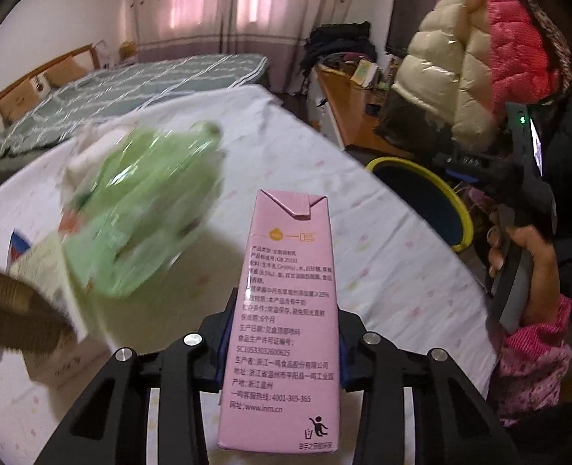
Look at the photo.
> Which one's nearer, the spot at 146,138 or the table located at 375,261?
spot at 146,138
> Which of the blurred green plastic bag located at 143,219 and the yellow-rimmed bin located at 452,201 is at the greater distance from the camera?
yellow-rimmed bin
> Does the camera see the spot at 434,270 at a greater distance than the spot at 262,236?
Yes
> Is the spot at 160,192 or the spot at 352,243 the nearer one?
spot at 160,192
> How far into the scene is the spot at 112,305, counting from the camera? Measure in centimetres.
13.6
> Measure the yellow-rimmed bin located at 452,201 to the blurred green plastic bag located at 143,219, straight line. Measure in centimetres.
51.1
